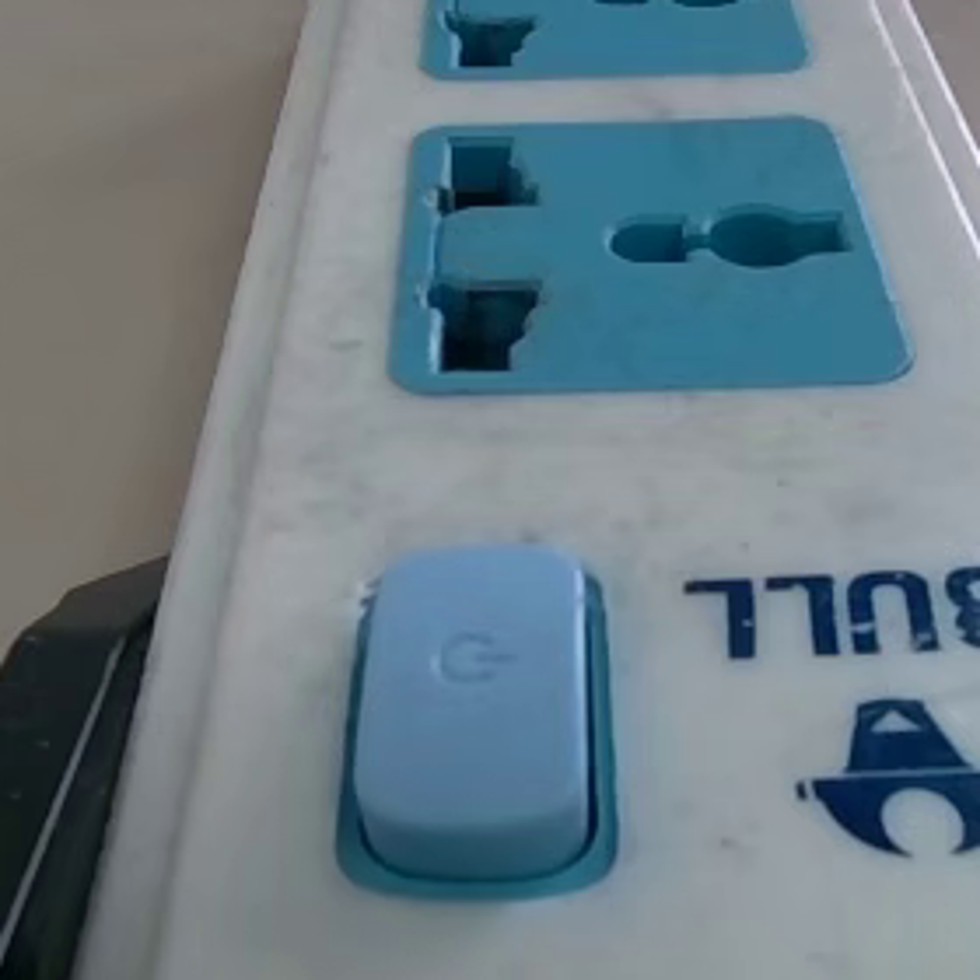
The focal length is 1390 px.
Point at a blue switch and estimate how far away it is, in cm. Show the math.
Position in the image: (477, 729)
Endpoints: (355, 721), (600, 721)
Apparent size = 600 − 355 = 245 px
Physical size ≈ 1.2 cm
Depth = focal length × physical size ÷ apparent size = 1390 × 1.2 ÷ 245 = 6.8 cm
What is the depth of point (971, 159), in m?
0.105
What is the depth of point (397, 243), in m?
0.100
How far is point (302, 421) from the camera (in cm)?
8.6
